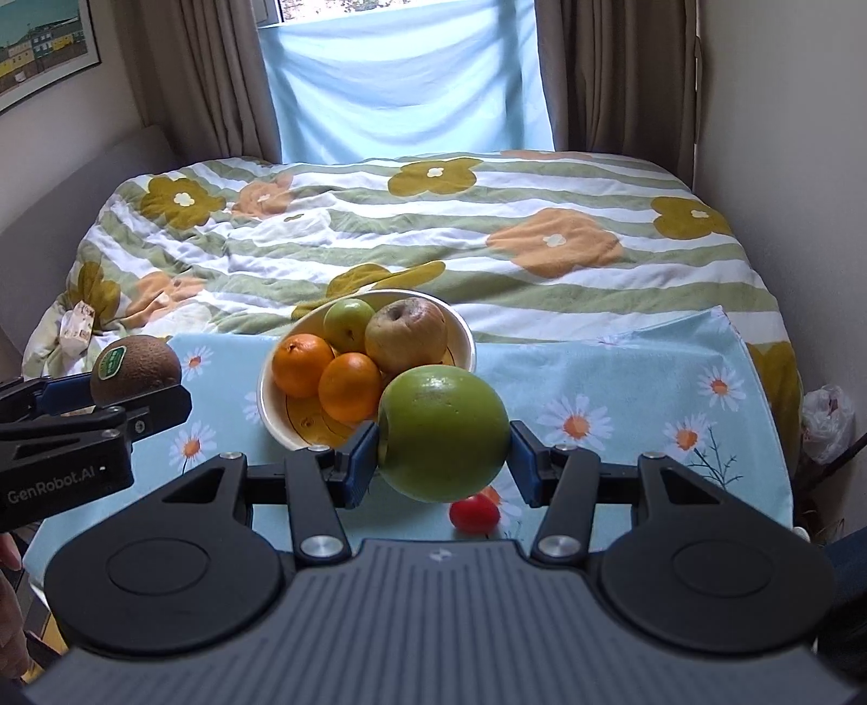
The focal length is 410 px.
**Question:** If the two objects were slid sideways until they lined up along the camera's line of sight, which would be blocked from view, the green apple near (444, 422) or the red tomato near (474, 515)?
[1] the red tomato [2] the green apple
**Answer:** [1]

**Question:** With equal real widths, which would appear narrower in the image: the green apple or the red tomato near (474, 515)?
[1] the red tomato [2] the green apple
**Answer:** [1]

